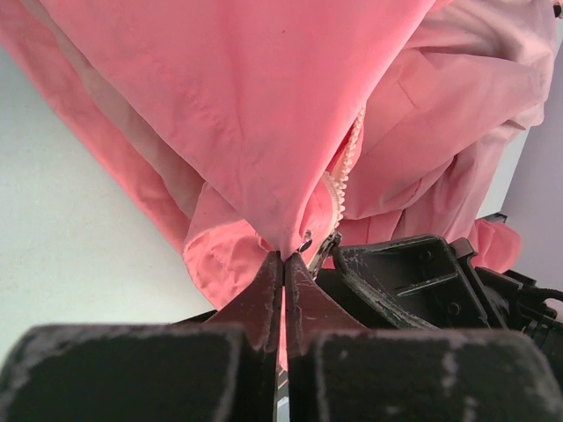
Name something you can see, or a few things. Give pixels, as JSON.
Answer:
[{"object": "whitish zipper teeth", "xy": [343, 176]}]

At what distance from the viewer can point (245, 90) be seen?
0.522ft

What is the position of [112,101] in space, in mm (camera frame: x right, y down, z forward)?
(-79, -51, 177)

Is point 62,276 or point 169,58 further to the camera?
point 62,276

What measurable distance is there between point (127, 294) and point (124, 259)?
0.077 ft

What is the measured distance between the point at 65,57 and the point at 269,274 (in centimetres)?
13.2

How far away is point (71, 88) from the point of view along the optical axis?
168 mm

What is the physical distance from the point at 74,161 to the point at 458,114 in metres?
0.307

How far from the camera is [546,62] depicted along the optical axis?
416mm

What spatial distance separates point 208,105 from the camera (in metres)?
0.162

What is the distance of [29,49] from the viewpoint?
153 millimetres

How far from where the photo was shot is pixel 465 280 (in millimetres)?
191

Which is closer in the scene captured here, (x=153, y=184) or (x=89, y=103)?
(x=89, y=103)

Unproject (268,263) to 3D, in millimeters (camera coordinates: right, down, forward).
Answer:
(-4, 18, 128)

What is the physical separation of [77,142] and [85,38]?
48mm

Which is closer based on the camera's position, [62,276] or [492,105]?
[62,276]

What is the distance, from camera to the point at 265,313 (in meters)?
0.085

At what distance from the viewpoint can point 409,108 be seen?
327mm
